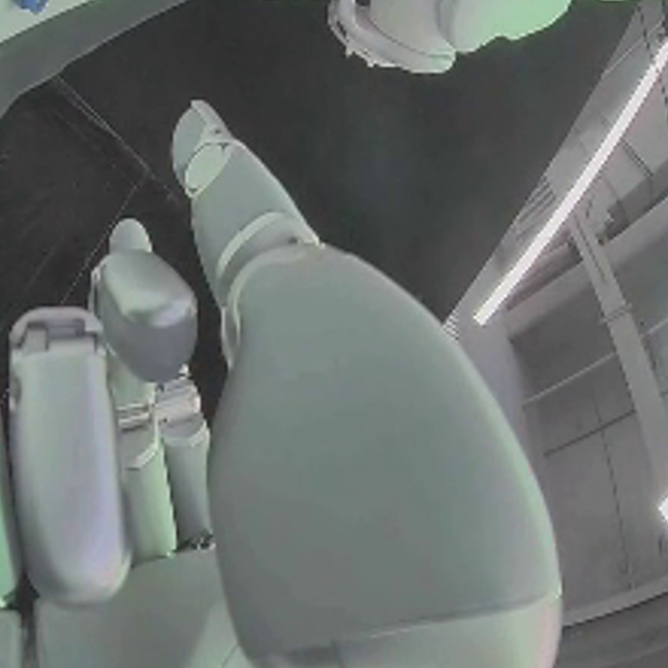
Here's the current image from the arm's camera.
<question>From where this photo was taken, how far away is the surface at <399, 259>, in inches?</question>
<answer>52.9</answer>
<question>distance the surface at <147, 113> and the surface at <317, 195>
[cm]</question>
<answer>52.4</answer>
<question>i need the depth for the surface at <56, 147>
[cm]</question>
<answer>63.7</answer>
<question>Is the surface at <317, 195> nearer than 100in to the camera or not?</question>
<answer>Yes.</answer>
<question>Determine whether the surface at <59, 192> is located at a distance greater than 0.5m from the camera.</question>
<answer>Yes.</answer>
